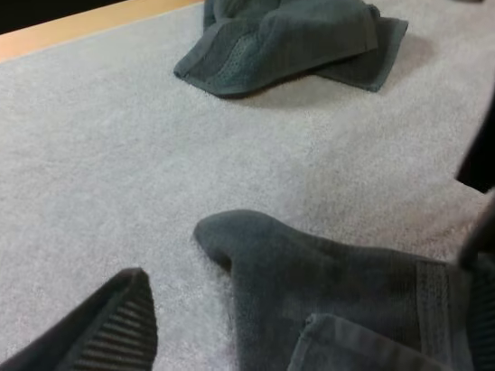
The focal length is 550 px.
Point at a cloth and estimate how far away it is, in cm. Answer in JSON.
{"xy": [274, 28], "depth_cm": 59.2}
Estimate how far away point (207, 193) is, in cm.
51.5
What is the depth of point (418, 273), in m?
0.45
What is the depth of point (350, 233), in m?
0.49
